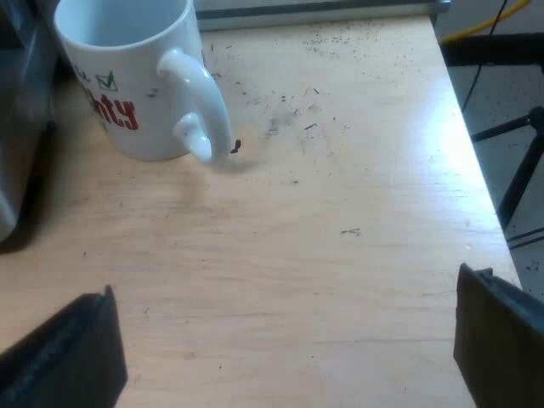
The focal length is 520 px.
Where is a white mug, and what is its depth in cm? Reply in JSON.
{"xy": [134, 50], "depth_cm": 27.8}
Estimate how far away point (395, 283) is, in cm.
29.5
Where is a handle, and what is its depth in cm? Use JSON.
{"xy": [212, 142], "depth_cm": 30.9}
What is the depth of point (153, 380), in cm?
27.1
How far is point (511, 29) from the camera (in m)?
1.455
